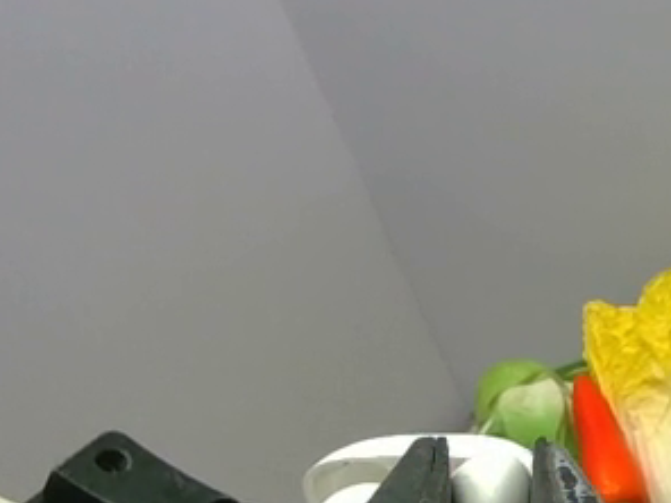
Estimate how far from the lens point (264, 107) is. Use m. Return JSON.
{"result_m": 0.959}
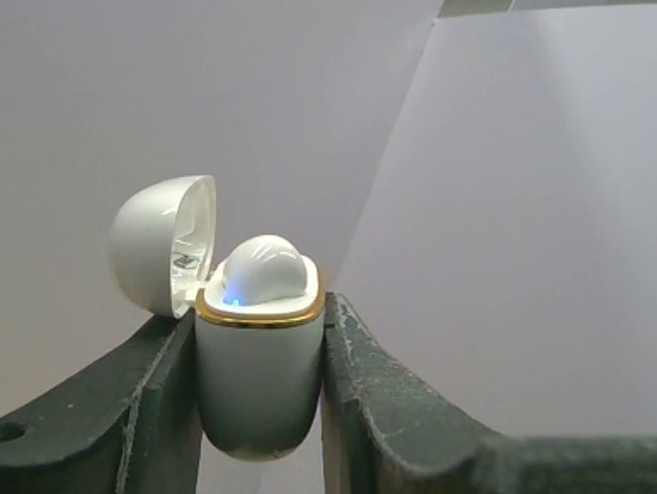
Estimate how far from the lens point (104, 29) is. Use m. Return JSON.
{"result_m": 0.720}
